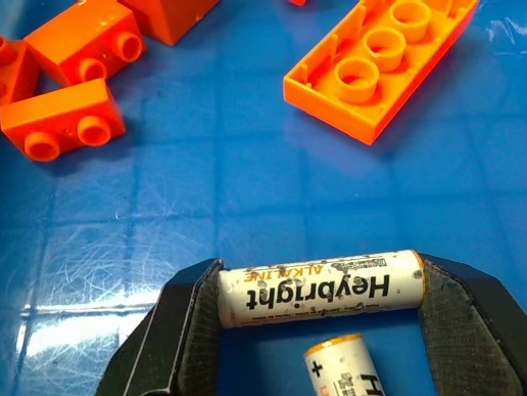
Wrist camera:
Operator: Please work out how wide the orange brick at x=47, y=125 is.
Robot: Close to 0.017 meters.
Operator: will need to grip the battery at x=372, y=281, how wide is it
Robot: Somewhere near 0.013 meters.
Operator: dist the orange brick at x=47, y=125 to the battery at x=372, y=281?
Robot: I get 0.098 meters.
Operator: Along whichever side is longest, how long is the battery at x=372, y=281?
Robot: I make the battery at x=372, y=281 about 0.048 meters.
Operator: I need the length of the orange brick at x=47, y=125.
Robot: Maybe 0.031 meters.
